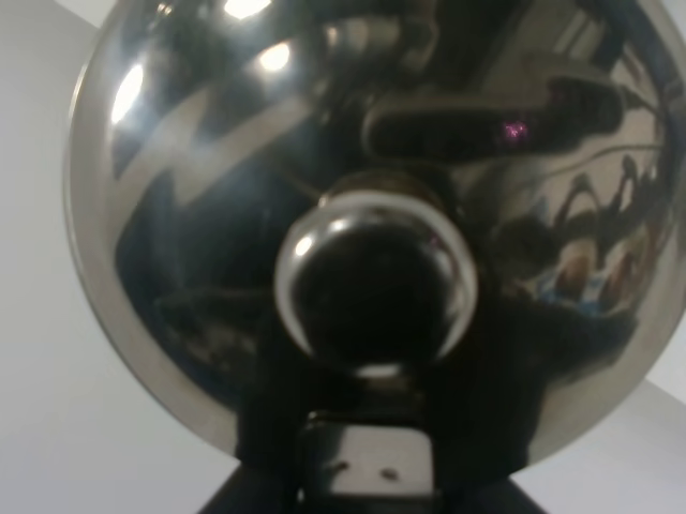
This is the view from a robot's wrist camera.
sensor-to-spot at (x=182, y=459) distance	41.2 centimetres
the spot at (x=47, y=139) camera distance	42.6 centimetres
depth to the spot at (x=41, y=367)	40.4 centimetres
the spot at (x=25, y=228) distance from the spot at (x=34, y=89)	9.1 centimetres
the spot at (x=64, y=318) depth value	41.3 centimetres
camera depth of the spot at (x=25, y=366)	40.2 centimetres
